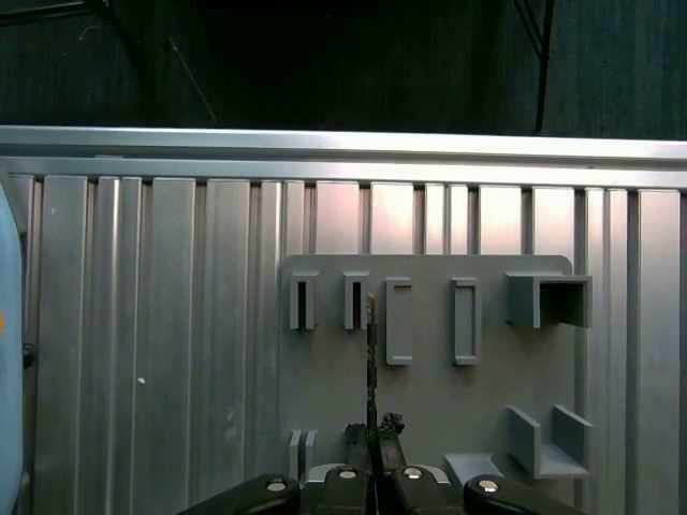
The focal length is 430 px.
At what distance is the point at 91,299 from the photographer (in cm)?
30.4

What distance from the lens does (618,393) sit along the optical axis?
0.307 metres

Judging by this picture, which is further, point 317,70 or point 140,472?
point 317,70

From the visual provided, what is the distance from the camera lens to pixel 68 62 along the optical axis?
116.2cm

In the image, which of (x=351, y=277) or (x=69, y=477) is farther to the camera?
(x=69, y=477)

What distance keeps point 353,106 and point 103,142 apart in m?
0.940

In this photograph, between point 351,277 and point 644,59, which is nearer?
point 351,277

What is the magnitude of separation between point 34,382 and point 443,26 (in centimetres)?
124.8

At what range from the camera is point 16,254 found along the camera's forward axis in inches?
10.85

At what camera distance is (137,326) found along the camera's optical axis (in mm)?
304

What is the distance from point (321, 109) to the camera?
1.157 meters

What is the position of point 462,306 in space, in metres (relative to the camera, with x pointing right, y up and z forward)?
(0.083, -0.030, 0.293)

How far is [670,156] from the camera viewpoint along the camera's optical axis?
31.1cm

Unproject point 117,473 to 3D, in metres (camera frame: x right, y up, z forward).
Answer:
(-0.161, -0.152, 0.303)

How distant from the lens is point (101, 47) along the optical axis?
1.164 metres

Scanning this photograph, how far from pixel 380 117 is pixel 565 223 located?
3.034 feet

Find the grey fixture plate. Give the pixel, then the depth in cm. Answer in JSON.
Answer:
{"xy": [429, 397], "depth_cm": 29.9}

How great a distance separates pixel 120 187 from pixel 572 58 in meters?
1.280
